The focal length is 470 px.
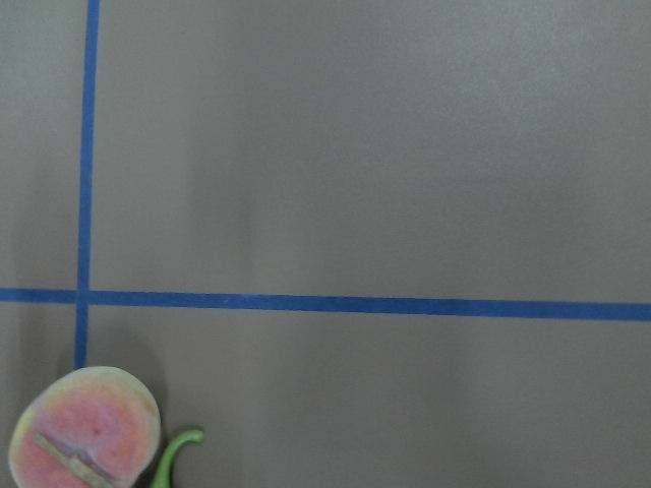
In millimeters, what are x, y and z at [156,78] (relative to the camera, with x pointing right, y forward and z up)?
(-121, 335, 117)

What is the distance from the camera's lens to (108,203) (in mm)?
337

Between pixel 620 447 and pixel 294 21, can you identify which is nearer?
pixel 620 447

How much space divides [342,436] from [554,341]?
0.14 metres

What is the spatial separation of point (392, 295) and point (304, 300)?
0.184 ft

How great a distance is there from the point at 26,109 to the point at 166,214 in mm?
146

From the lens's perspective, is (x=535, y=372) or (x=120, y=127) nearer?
(x=535, y=372)

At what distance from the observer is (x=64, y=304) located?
1.111ft

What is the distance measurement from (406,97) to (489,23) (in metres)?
0.07

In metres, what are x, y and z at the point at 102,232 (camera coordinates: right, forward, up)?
(-0.160, 0.336, 0.007)

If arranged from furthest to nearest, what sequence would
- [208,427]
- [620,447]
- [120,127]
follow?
[120,127]
[208,427]
[620,447]

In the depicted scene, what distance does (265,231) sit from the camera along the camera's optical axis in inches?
12.25

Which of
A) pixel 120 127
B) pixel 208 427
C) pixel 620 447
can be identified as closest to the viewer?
pixel 620 447

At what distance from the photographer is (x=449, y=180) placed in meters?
0.29

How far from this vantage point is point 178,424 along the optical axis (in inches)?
12.40

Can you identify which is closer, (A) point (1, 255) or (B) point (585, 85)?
(B) point (585, 85)

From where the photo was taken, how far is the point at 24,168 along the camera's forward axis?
0.35 metres

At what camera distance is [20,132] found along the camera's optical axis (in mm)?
357

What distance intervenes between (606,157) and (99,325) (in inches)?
13.63

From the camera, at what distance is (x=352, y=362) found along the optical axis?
0.965ft

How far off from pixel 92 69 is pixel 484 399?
1.159 ft

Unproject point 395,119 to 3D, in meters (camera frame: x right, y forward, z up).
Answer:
(0.044, 0.298, 0.078)

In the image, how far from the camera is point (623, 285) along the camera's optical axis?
265 mm
